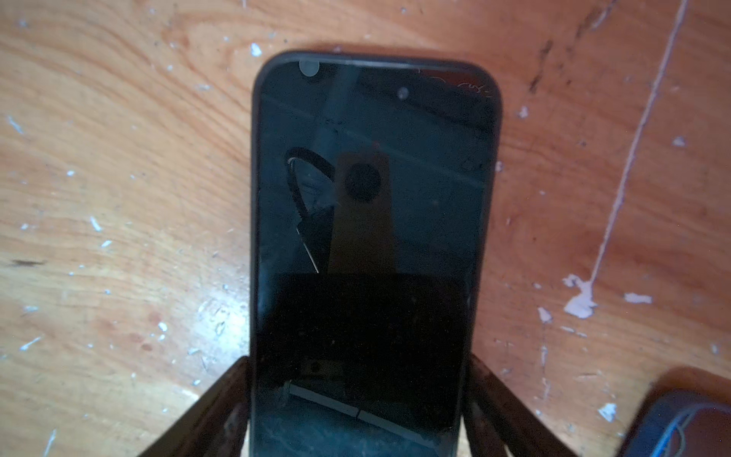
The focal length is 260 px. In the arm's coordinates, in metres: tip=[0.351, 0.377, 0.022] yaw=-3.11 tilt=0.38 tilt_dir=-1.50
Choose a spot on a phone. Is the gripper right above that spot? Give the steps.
Phone: at (364, 221)
Where the gripper would land: (359, 368)
Offset right in the image ≈ 0.001 m
Offset up in the image ≈ 0.052 m
Image right, in the arm's axes = (cos(yaw), sin(yaw)) = (cos(-3.11), sin(-3.11)) = (-1.000, -0.032)
Image up, in the arm's axes = (-sin(yaw), cos(yaw)) = (0.032, -1.000)
Move = offset right × image right + offset up × image up = 0.001 × (-1.000, -0.032) + 0.052 × (0.032, -1.000) = (0.001, -0.052) m
Goal = tip + move = (0.351, 0.377) + (0.001, -0.052) = (0.352, 0.325) m
Length of the move = √(0.001² + (-0.052)²) = 0.052 m
Lined up (within 0.02 m)? 0.052 ≥ 0.02, so no
